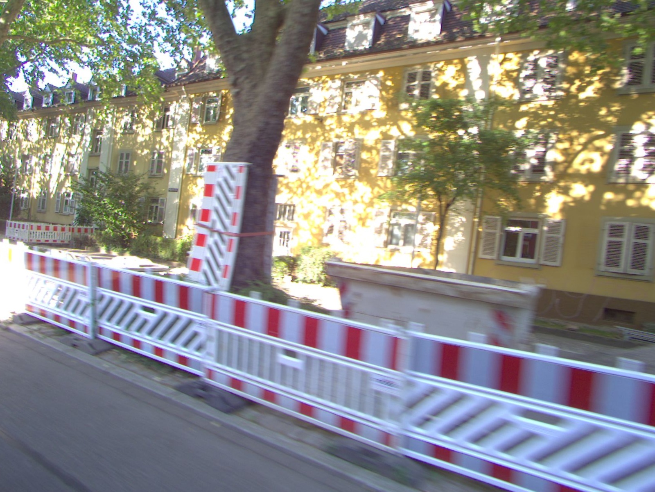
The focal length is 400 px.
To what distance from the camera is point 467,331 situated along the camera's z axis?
366cm

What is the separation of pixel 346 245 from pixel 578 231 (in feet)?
28.6

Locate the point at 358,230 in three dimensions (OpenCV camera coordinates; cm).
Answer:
(136, -67, 1814)

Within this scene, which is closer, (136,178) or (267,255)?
(267,255)

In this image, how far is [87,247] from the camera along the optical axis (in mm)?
22335

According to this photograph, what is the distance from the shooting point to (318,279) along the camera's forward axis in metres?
16.1

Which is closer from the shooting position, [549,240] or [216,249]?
[216,249]

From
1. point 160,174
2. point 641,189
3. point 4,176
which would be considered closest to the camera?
point 641,189

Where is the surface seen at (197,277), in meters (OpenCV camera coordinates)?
(-2.12, 0.49, 6.47)

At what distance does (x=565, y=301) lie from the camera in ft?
46.7

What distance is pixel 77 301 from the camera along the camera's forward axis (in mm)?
6575

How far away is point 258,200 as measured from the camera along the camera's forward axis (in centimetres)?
649

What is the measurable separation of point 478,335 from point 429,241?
13265 millimetres

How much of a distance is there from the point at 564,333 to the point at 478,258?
15.8 feet

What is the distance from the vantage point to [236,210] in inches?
245

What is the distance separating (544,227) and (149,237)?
18.5 m

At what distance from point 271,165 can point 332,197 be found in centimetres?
1241

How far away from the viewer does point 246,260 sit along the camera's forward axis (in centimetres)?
645

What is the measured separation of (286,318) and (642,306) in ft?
42.0

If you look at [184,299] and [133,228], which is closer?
[184,299]

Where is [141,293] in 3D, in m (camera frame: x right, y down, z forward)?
(-2.15, 0.53, 4.57)

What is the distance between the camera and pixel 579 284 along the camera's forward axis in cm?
1414

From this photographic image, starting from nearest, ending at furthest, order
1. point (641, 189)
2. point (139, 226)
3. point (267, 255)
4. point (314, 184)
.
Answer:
1. point (267, 255)
2. point (641, 189)
3. point (314, 184)
4. point (139, 226)
